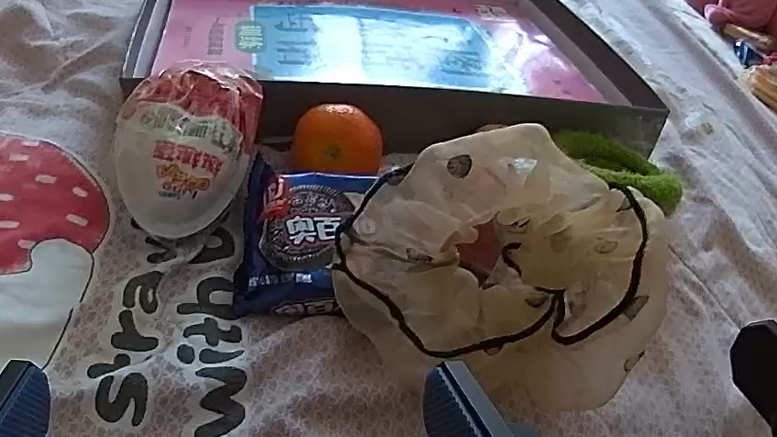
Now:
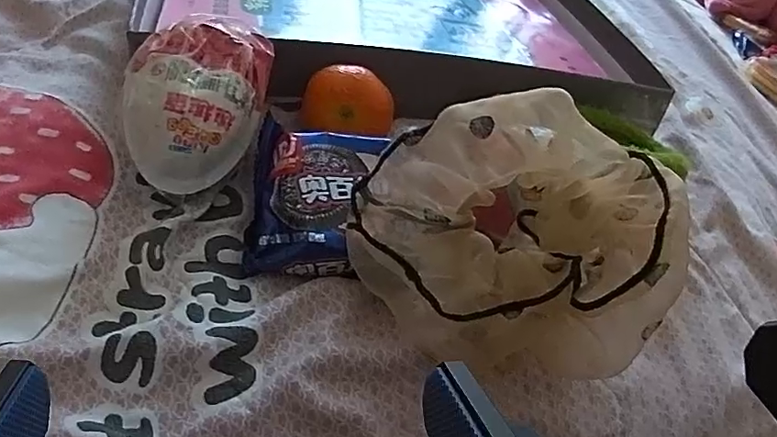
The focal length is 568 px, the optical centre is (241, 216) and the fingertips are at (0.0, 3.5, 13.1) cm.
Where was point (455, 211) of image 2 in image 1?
[438, 249]
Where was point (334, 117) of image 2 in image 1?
[322, 158]
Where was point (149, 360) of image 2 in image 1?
[141, 400]
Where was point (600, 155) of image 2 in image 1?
[580, 188]
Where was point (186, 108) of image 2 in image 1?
[174, 155]
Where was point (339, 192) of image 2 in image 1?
[327, 232]
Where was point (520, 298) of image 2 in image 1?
[501, 334]
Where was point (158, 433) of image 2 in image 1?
out of view
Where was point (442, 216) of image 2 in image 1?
[425, 254]
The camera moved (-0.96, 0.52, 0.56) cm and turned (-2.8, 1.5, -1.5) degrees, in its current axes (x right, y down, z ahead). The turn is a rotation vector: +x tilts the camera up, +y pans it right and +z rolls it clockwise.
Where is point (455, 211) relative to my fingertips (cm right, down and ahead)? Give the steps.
In image 1: (438, 249)
Lens distortion: too large to triangulate
Depth ~ 17.0 cm
Right of the camera ~ 6.7 cm
Down from the camera ~ -0.2 cm
Offset = (right, down, depth) - fingertips = (6.7, -0.2, 17.0) - (0.0, 3.5, 13.1) = (6.7, -3.7, 3.9) cm
Would closing now pinch that exact spot? no
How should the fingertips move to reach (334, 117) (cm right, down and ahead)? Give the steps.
In image 1: (322, 158)
Lens distortion: small
Without the rotation = (322, 158) rotated by (2.8, -1.5, 1.5) degrees = (309, 132)
Parallax in x = 309 - 334 = -25 px
Pixels from centre = 309 - 241 = 68 px
Depth = (focal length * move right - pixels from centre * move ahead) / parallax = (568 * (-0.96) - 68 * 0.56) / (-25) = (-545.28 - 38.08) / (-25) = -583.36 / (-25) = 23.3 cm
Right of the camera = (x - centre x) * depth / focal length = (334 - 241) * 23.3 / 568 = 3.8 cm
Down from the camera = (y - centre y) * depth / focal length = (117 - 216) * 23.3 / 568 = -4.1 cm
Offset = (right, down, depth) - fingertips = (3.8, -4.1, 23.3) - (0.0, 3.5, 13.1) = (3.8, -7.6, 10.2) cm
Would closing now pinch that exact spot? no
